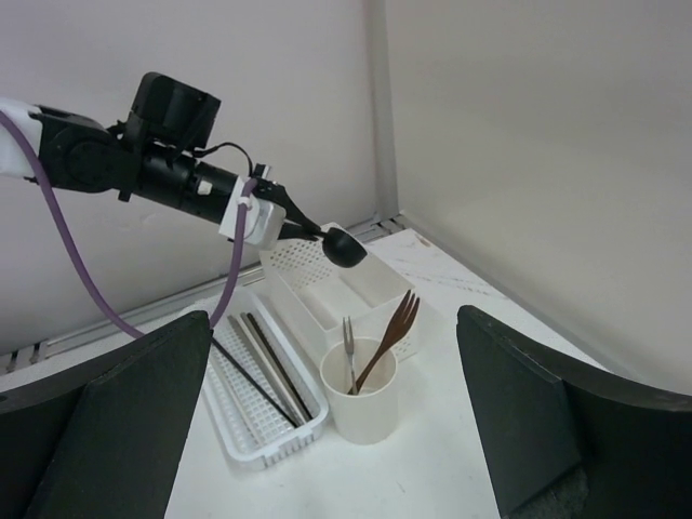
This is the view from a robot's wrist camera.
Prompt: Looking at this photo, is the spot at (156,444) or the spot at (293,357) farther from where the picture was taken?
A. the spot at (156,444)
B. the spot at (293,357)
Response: B

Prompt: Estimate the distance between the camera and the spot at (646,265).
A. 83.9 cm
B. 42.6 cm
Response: B

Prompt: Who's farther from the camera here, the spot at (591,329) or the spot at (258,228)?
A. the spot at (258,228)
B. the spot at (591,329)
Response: B

